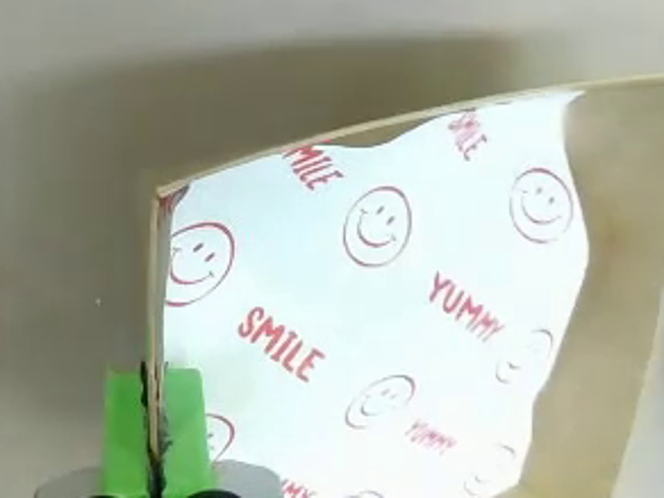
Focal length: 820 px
Q: Between the spot at (142,385) and the spot at (460,178), what's the distance in inches? Format: JSON
A: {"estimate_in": 3.4}
Q: How far away does the spot at (487,39) sit from the point where this was shot in inches? Format: JSON
A: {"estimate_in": 8.7}
Q: How far is the spot at (378,71) from where the picture was taken in inches? Format: JSON
A: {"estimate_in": 8.4}
Q: What is the direct line distance between the spot at (117,67) and the spot at (258,62) in inches? Format: JSON
A: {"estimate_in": 1.4}
Q: How far from the spot at (378,465) is the spot at (487,39) in inches? Format: JSON
A: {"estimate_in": 4.6}
Q: which is deeper the spot at (142,385) or the spot at (117,67)
Format: JSON
A: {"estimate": "spot at (117,67)"}
